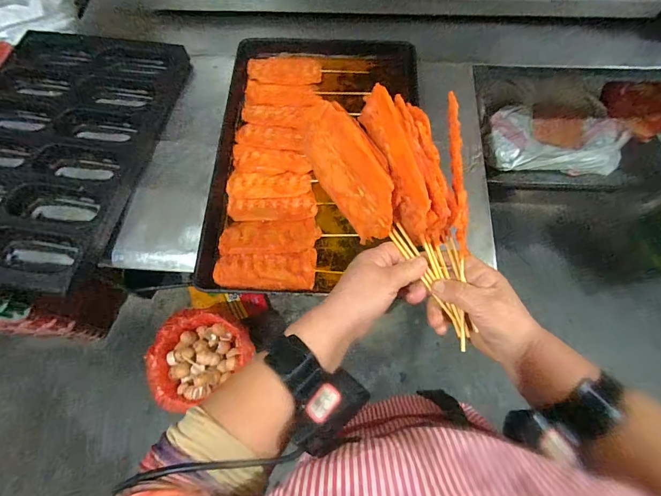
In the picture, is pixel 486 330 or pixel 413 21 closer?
pixel 486 330

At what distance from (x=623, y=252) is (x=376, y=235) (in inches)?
62.14

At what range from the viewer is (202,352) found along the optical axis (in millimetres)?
1086

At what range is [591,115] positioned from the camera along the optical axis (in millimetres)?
1338

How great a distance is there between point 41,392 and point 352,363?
1.142m

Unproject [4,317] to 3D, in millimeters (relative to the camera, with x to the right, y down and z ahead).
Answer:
(-923, 198, 1010)

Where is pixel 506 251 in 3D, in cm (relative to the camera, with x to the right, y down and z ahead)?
(78.6, 1.6, 158.8)

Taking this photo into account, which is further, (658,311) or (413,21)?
(658,311)

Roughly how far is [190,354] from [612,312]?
1638 millimetres

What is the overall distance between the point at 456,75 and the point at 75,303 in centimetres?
132.4

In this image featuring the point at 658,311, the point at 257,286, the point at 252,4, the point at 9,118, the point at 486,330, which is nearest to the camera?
the point at 486,330

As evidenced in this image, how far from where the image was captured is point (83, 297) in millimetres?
1213

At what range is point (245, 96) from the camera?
2.621 feet

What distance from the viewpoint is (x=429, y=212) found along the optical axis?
0.362m

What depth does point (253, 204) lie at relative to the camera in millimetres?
696

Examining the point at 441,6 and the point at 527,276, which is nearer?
the point at 441,6

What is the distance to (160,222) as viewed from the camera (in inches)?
28.24

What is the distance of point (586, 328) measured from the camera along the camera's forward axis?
147.0cm

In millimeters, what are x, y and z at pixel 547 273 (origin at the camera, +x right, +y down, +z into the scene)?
(930, 111, 1526)

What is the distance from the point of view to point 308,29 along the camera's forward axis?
1.127 meters

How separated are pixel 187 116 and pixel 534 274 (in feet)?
4.805

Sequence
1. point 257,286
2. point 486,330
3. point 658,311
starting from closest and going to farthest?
point 486,330 → point 257,286 → point 658,311

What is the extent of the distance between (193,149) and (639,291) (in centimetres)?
180.8
